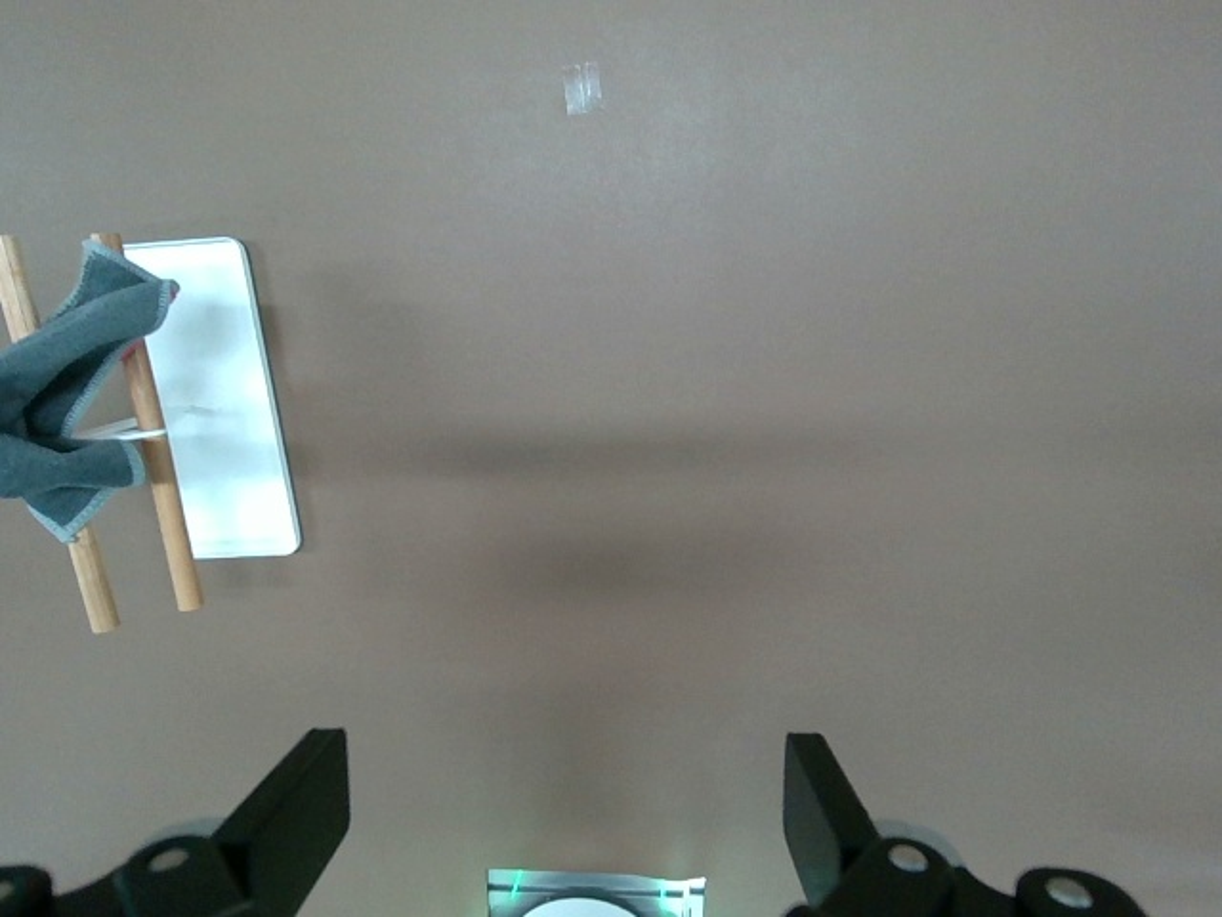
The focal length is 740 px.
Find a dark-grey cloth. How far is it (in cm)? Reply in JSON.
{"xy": [58, 367], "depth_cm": 39.3}
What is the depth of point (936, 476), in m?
0.543
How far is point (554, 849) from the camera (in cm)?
64.8
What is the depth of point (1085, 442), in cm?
53.0
